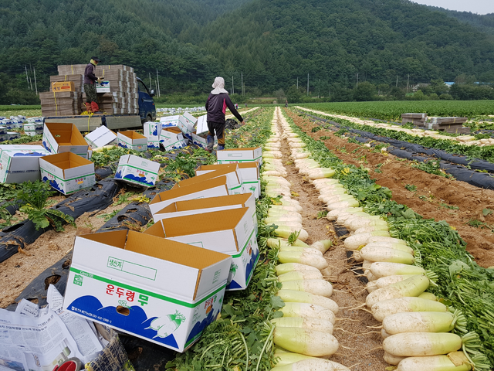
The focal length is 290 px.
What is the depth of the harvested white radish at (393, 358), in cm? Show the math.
Opposite edges: (384, 352), (403, 358)
Actual size ≈ 15.5 cm
Size in the image = √((403 - 384)² + (358 - 352)²) = 20 px
Distance from the camera = focal length × actual size / size in the image = 290 × 15.5 / 20 = 224.8 cm
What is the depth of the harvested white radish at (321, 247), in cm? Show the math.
Opposite edges: (310, 245), (331, 245)
Actual size ≈ 27.6 cm
Size in the image = 331 - 310 = 21 px
Distance from the camera = focal length × actual size / size in the image = 290 × 27.6 / 21 = 381.1 cm
